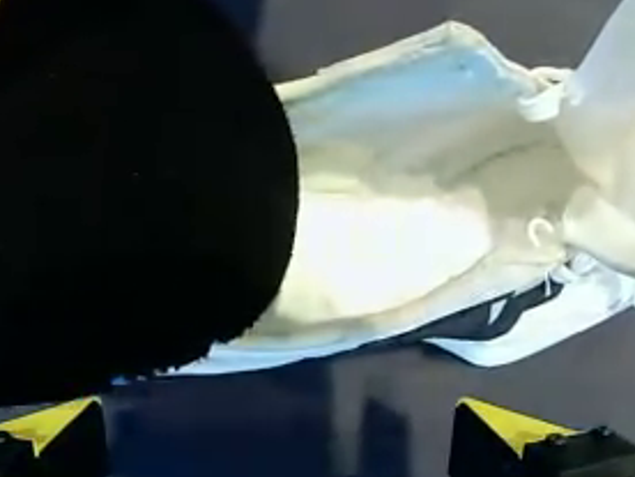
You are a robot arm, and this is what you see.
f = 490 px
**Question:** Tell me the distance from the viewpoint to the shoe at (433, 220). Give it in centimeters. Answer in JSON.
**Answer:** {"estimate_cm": 18.4}

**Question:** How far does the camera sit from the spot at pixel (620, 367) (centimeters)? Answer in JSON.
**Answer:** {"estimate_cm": 21.8}

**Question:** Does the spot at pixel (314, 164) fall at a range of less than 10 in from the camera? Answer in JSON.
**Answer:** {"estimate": true}

